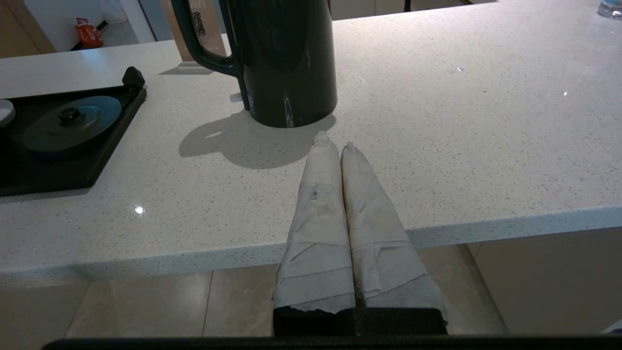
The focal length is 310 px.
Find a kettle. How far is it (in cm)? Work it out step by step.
Pixel: (286, 58)
Edges: (198, 64), (335, 64)
Apparent size = 335 - 198 = 137 px
True size ≈ 18.1 cm
Distance = focal length · true size / apparent size = 310 · 18.1 / 137 = 41.0 cm
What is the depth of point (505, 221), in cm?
31.7
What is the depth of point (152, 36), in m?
1.691
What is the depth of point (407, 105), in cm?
45.9
